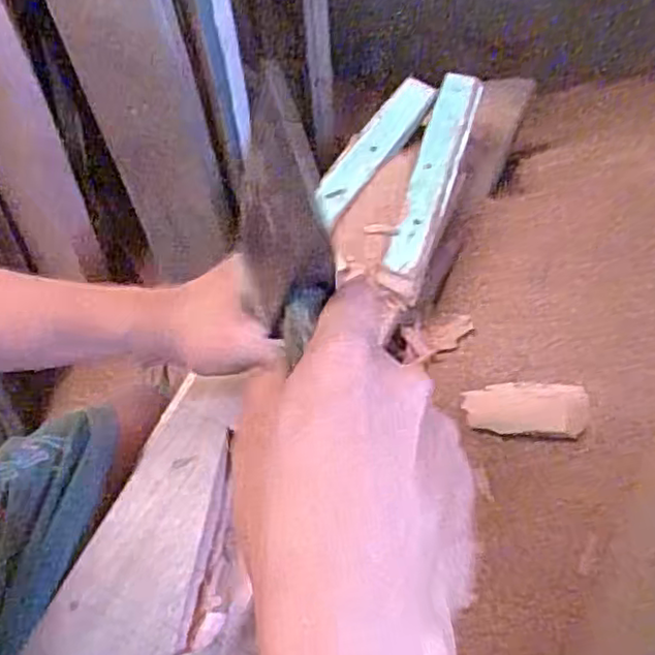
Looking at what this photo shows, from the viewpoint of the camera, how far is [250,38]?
1.038m

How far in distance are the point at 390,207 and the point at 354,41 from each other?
1.586 ft

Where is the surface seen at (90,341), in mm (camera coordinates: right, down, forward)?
(-129, 8, 377)

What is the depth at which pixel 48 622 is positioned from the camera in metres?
0.462

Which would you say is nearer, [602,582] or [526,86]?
[602,582]

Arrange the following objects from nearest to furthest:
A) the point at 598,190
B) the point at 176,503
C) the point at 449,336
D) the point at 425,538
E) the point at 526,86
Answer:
the point at 425,538 < the point at 176,503 < the point at 449,336 < the point at 598,190 < the point at 526,86

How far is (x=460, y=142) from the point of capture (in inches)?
28.69

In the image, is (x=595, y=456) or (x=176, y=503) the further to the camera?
(x=595, y=456)

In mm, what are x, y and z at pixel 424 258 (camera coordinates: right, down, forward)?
(92, -66, 664)

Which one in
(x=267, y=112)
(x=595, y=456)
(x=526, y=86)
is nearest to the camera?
(x=595, y=456)

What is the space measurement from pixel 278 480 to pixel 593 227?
605mm

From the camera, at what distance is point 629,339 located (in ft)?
2.013

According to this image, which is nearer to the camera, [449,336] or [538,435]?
[538,435]

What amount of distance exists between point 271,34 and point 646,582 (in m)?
0.875

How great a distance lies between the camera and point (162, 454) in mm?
518

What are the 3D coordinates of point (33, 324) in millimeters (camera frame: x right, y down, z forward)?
(-158, -1, 372)

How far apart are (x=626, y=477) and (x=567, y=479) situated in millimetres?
44

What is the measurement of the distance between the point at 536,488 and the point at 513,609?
0.095 m

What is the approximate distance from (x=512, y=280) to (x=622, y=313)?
0.369 feet

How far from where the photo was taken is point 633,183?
766 mm

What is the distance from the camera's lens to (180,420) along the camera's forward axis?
53.3 centimetres

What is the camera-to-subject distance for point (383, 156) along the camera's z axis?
0.730 m

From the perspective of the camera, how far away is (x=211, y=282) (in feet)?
1.304
